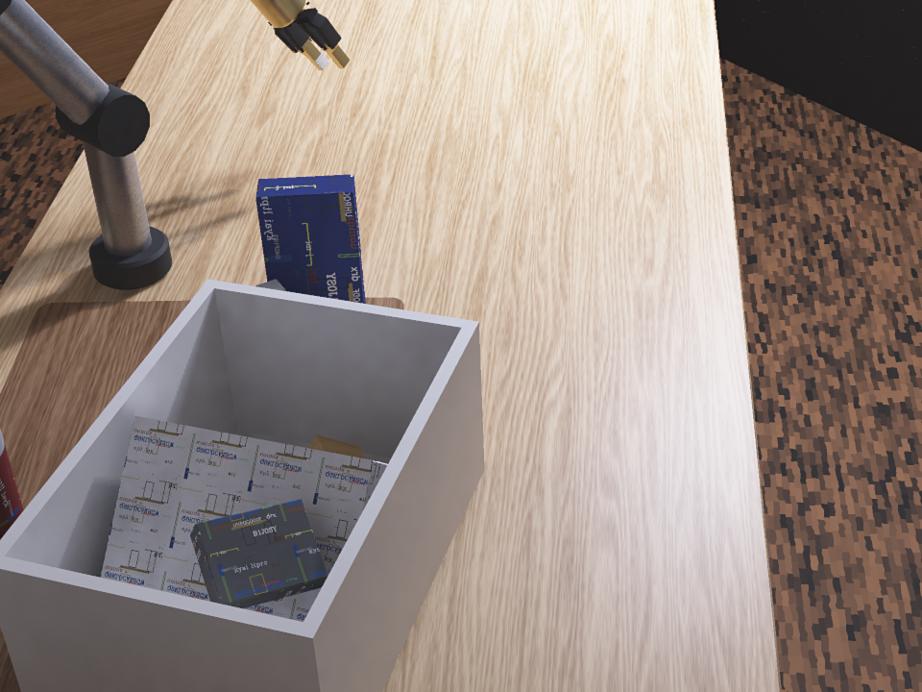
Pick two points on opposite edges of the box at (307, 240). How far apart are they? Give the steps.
Physical span ≈ 9.7 cm
Endpoints: (263, 245), (359, 236)
Span in the image = √((359 - 263)² + (245 - 236)²) = 96 px
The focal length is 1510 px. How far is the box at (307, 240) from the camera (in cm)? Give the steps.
Depth = focal length × physical span / span in the image = 1510 × 9.7 / 96 = 152.6 cm
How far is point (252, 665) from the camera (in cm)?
106.0
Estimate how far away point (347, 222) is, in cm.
149.1
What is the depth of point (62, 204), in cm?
183.0
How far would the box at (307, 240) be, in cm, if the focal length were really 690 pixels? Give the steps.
Depth = focal length × physical span / span in the image = 690 × 9.7 / 96 = 69.7 cm
